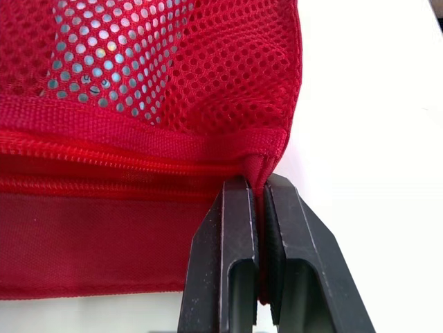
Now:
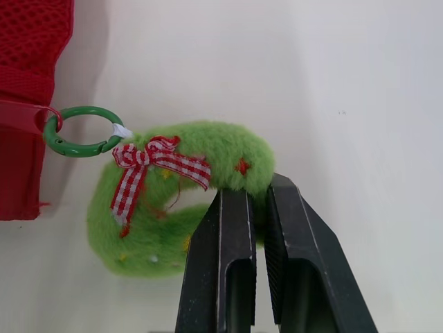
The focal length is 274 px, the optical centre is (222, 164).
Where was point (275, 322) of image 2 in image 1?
on the gripper
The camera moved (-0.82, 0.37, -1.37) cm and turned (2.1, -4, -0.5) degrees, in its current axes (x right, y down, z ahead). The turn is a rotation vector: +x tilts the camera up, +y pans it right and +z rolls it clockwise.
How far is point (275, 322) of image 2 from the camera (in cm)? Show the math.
Match in image 1: it moves with the camera, so can't triangulate
Estimated depth ≈ 7.0 cm
